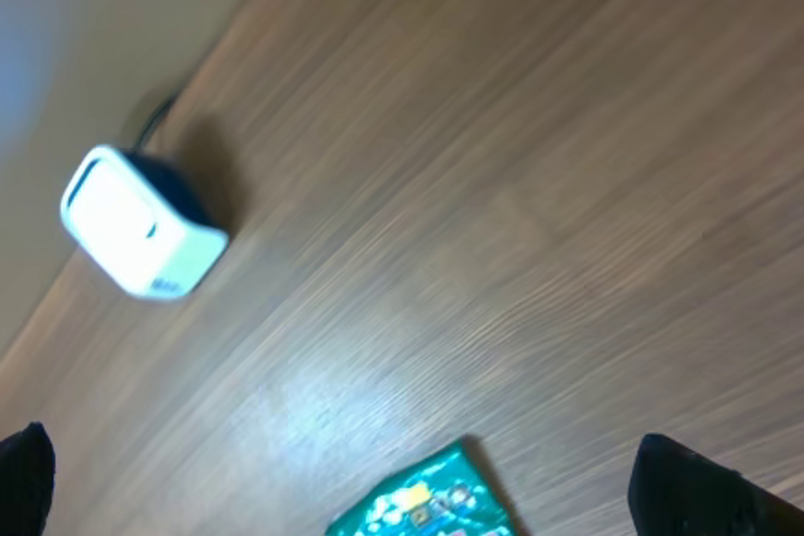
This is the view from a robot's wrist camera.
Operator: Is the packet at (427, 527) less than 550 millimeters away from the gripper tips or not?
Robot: Yes
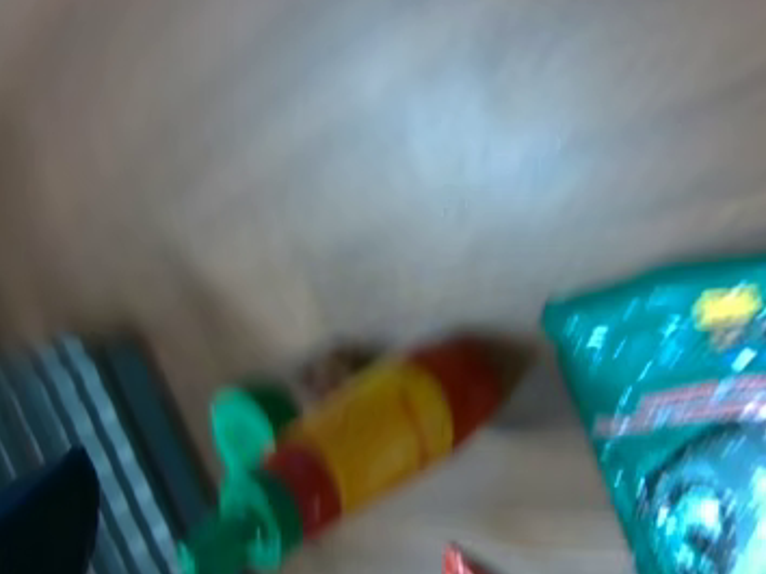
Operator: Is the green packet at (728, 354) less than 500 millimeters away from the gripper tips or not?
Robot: Yes
